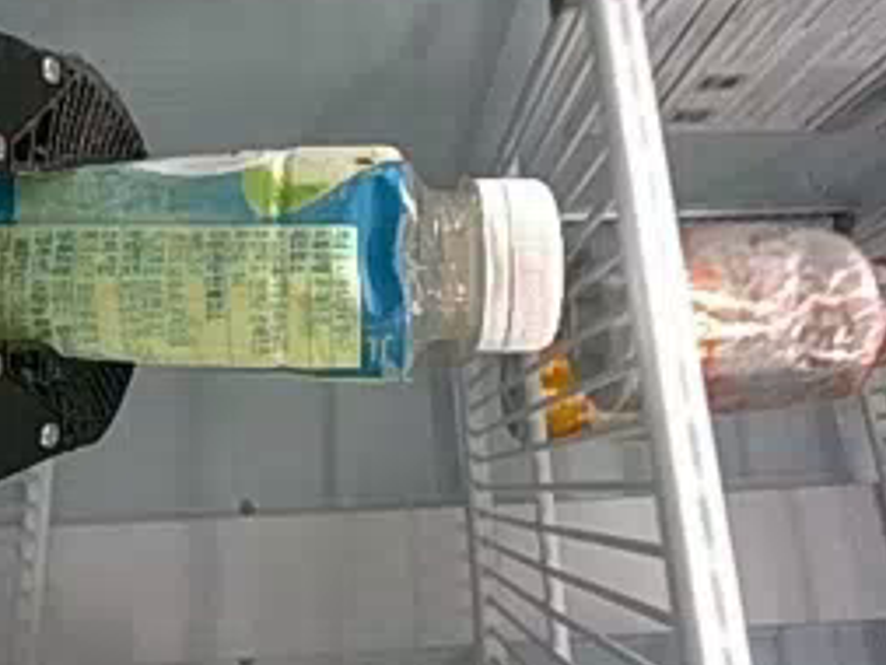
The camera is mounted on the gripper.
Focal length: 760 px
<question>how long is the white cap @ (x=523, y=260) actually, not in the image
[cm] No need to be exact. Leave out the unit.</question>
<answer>3</answer>
